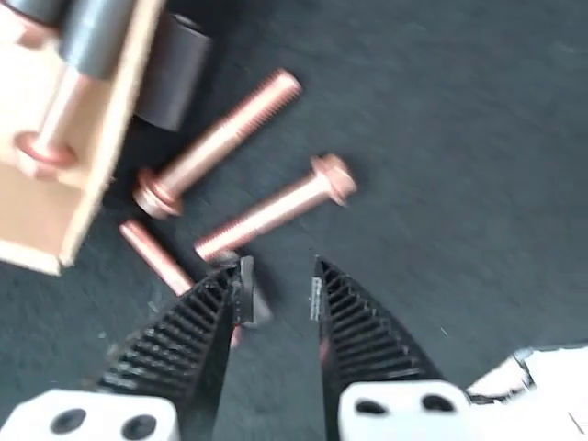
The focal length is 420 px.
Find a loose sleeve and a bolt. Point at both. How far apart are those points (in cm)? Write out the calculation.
Loose sleeve: at (172, 72), depth: about 14.0 cm
Bolt: at (276, 210), depth: about 16.9 cm
Difference in the image plane: about 5.7 cm
Depth difference = 16.9 - 14.0 = 2.9 cm
Straight-line distance = sqrt(difference in the image plane^2 + depth difference^2) = sqrt(5.7^2 + 2.9^2) = 6.4 cm
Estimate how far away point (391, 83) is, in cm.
15.1
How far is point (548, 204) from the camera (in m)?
0.183
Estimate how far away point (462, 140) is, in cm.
16.4
